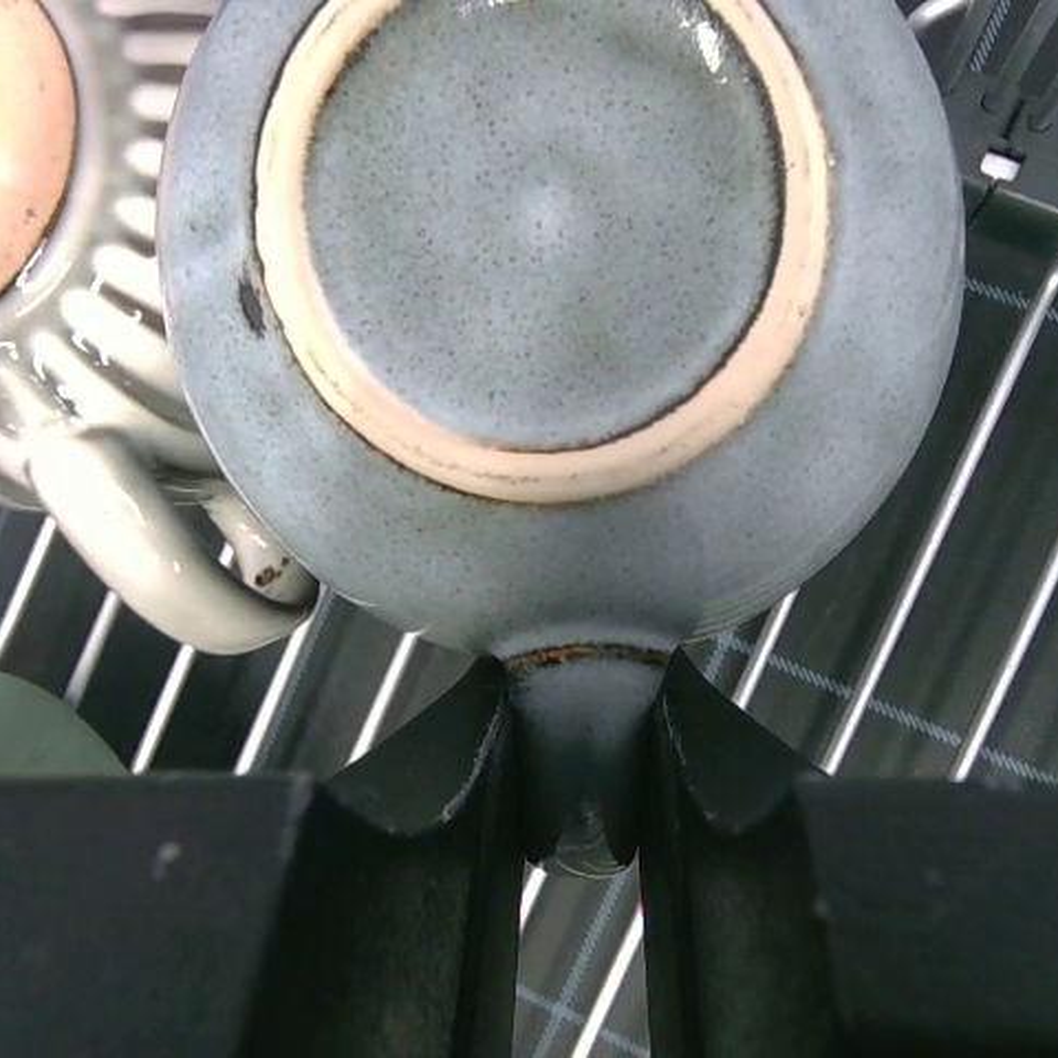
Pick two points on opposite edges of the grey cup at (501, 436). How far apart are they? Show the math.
Real size ≈ 8.3 cm
Endpoints: (206, 436), (920, 436)
Size in pixels = 920 − 206 = 714 px
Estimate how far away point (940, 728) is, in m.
0.219
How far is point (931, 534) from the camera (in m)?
0.220
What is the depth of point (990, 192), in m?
0.159
